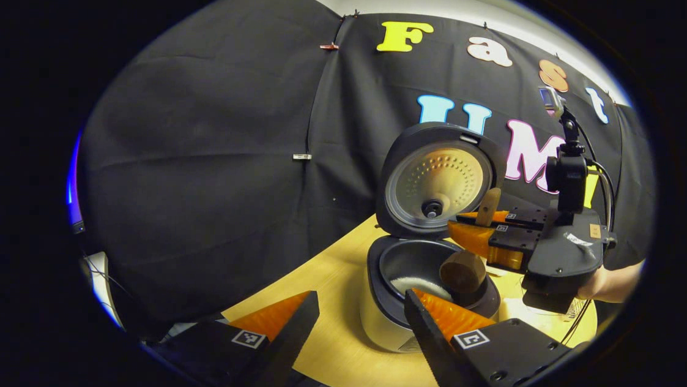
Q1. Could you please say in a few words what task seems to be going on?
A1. Scooping or serving from a rice cooker.

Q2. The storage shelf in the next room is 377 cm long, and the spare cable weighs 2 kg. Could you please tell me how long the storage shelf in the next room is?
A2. The storage shelf in the next room is 377 cm long.

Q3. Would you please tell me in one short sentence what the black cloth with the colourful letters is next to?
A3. The black cloth with the colourful letters hangs behind the table.

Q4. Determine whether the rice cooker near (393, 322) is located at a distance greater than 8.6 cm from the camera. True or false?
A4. true

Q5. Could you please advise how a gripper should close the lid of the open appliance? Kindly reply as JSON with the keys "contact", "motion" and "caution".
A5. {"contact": "outer rim of the raised lid", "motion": "swing it down gently about its hinge until it shuts", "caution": "move the other gripper and anything it holds out of the way first"}

